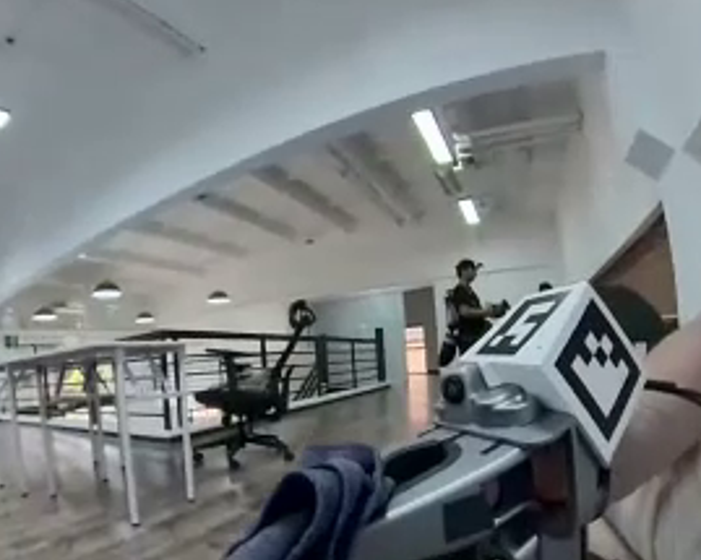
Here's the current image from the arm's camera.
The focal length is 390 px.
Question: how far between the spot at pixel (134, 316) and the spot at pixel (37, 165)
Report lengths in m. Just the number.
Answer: 2.09

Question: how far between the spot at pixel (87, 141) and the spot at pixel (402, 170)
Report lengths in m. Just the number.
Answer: 3.30

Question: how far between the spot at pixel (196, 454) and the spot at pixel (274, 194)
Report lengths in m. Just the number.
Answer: 3.01

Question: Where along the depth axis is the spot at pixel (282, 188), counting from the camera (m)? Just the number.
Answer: 4.36

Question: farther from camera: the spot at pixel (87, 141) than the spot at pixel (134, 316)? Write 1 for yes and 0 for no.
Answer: 0

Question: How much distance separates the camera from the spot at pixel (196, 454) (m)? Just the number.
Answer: 2.39

